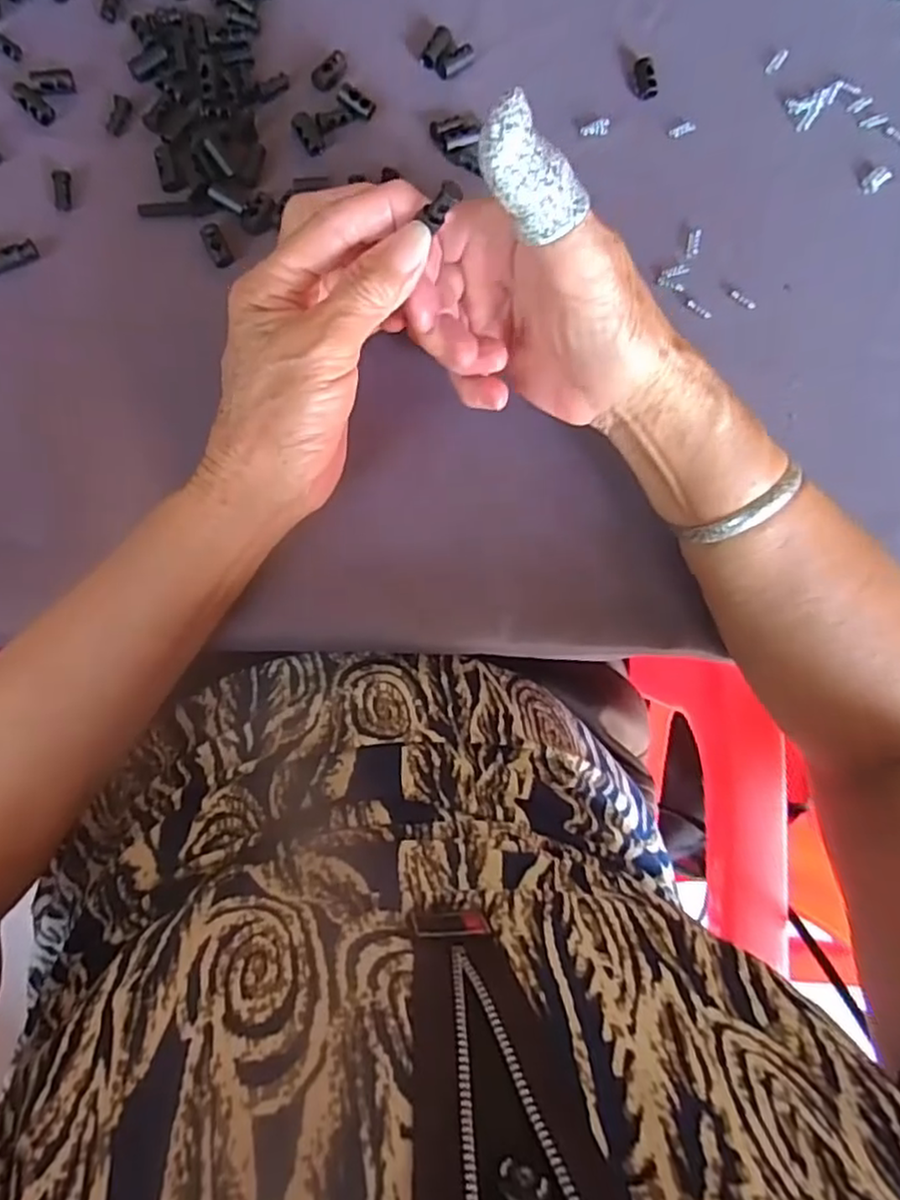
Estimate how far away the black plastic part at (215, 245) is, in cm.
31.0
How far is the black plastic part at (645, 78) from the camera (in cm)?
34.4
